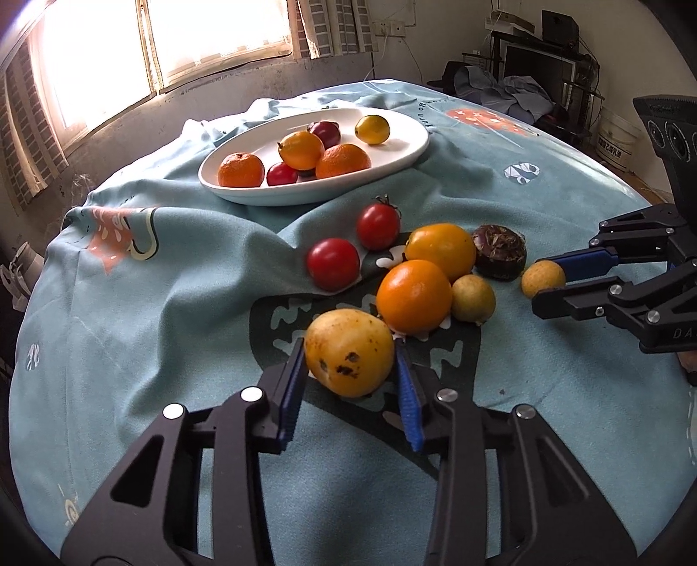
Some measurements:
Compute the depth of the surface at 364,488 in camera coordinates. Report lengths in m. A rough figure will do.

0.09 metres

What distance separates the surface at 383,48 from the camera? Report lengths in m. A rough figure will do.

0.89 metres

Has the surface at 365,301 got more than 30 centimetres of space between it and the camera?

No

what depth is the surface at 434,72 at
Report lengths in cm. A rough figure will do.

105 centimetres

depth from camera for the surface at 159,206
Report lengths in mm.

243 millimetres

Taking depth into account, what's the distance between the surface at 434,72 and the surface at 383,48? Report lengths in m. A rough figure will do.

0.34 metres

